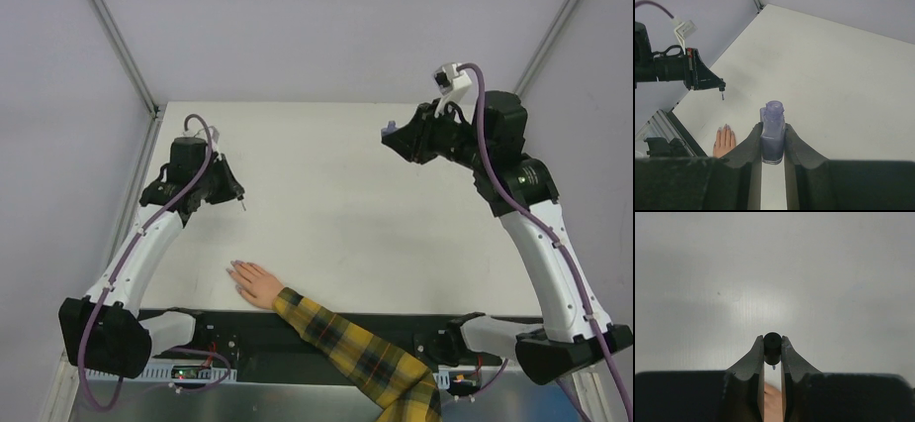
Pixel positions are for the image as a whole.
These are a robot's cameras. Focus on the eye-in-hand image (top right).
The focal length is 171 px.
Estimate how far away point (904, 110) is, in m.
0.467
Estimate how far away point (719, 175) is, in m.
0.033
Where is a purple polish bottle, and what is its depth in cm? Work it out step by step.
Pixel: (772, 139)
Opposite edges: (772, 100), (773, 164)
Size in pixels = √((773 − 772)² + (164 − 100)²) = 64 px
True size ≈ 4.7 cm
Distance = focal length × true size ÷ size in pixels = 171 × 4.7 ÷ 64 = 12.6 cm
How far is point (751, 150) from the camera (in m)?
0.086
